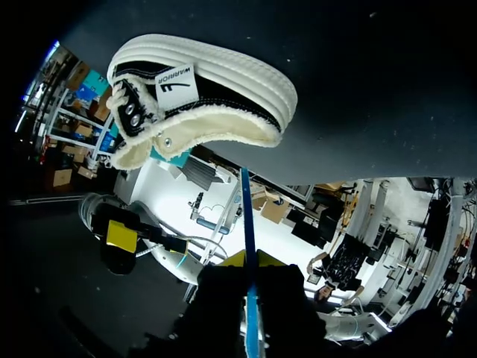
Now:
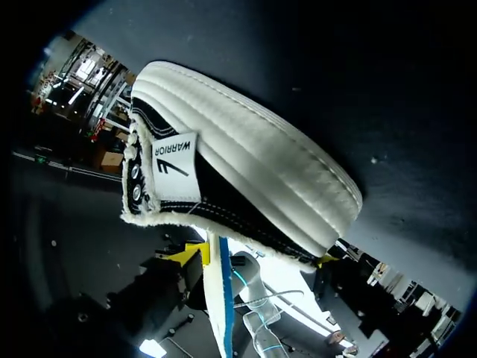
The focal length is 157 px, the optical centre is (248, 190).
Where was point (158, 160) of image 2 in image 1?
[162, 85]
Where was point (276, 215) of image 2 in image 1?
[251, 95]
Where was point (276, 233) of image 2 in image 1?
[251, 105]
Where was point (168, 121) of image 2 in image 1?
[164, 63]
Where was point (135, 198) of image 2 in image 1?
[134, 124]
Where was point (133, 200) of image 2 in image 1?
[132, 126]
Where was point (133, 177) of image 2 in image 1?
[128, 113]
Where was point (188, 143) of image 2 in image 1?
[188, 68]
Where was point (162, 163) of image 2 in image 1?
[167, 85]
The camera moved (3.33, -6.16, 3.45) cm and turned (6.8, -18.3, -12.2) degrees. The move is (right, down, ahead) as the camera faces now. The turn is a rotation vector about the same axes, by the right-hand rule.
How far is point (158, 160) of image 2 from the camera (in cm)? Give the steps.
Match in image 1: (162, 85)
Lens distortion: too large to triangulate
Depth by eye ≈ 7.7 cm
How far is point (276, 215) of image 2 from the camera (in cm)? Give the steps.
Match in image 1: (251, 95)
Lens distortion: too large to triangulate
Depth by eye ≈ 6.0 cm
